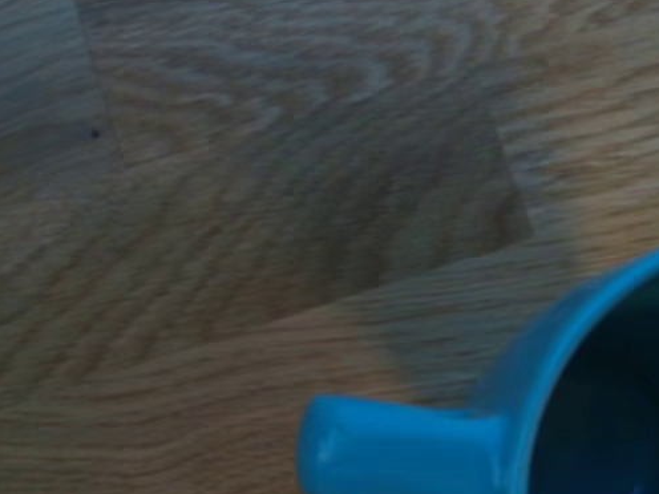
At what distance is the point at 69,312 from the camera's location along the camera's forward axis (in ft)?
0.679

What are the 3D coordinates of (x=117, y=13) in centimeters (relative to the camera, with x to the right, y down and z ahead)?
(-5.8, -6.4, 21.8)

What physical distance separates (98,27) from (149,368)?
0.094 meters

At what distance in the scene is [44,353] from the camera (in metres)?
0.205

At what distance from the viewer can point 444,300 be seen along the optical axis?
8.53 inches

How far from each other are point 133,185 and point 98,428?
64mm

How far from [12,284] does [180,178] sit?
51 mm

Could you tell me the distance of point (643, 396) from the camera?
0.199 metres

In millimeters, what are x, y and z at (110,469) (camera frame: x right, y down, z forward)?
(-56, 57, 203)

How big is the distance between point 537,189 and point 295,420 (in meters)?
0.092

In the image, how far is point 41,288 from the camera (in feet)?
0.679

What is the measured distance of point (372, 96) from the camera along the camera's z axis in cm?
22.3

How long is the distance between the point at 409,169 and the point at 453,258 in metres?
0.027

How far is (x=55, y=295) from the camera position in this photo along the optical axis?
207 millimetres

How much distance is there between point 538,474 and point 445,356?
37mm

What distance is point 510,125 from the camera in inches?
8.87

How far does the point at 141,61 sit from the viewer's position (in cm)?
21.7

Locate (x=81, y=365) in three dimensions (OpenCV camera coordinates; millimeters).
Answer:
(-64, 31, 205)
